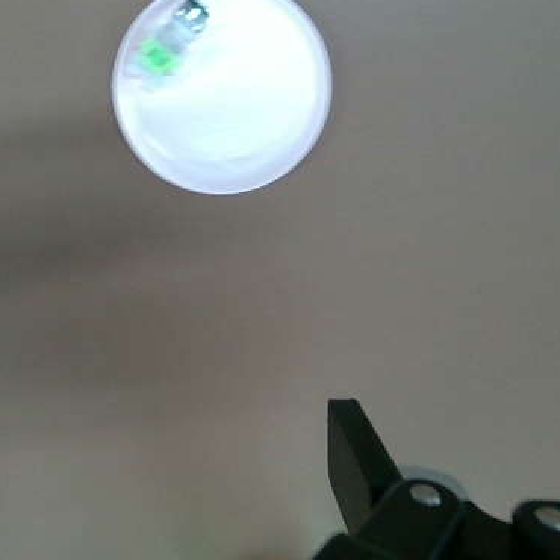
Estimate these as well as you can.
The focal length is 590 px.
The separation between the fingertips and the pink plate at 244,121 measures 385 mm.
